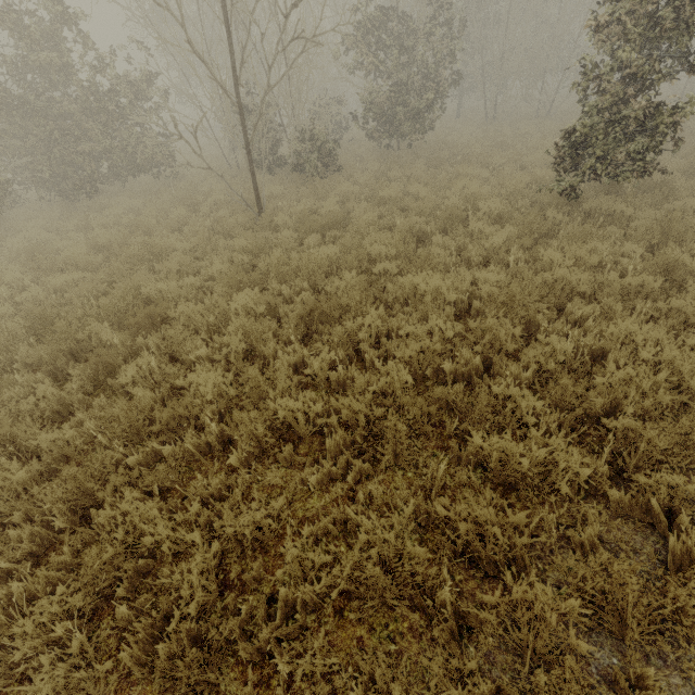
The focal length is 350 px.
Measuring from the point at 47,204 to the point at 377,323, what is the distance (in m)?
16.6

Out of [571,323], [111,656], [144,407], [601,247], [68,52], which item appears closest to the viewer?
[111,656]

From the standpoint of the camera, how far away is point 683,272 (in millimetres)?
5559

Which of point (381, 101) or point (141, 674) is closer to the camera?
point (141, 674)

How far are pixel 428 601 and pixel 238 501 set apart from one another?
1796mm

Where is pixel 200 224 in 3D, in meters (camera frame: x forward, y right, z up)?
(9.73, -4.12, 3.45)

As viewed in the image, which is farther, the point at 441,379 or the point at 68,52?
the point at 68,52

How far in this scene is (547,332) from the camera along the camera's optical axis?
189 inches

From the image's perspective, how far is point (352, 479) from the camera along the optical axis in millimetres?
3449

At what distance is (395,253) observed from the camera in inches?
277

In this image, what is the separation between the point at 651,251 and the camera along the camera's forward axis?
22.3 ft

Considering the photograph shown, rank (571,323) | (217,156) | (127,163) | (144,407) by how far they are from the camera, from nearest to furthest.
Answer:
1. (144,407)
2. (571,323)
3. (127,163)
4. (217,156)

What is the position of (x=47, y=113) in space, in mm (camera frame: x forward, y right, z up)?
(11555, -9984, 7781)

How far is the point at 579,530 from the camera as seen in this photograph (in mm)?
2844

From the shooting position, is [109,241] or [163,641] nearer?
[163,641]

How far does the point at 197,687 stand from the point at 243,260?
6.89 metres

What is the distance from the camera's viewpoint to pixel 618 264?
5.95 metres

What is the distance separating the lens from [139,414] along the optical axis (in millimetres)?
4031

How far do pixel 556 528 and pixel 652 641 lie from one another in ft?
2.71

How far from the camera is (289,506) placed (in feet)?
11.1

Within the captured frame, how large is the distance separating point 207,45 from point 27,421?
53.6 ft

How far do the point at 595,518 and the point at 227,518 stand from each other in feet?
10.1

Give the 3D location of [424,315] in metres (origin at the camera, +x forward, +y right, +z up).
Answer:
(5.41, 1.19, 0.50)
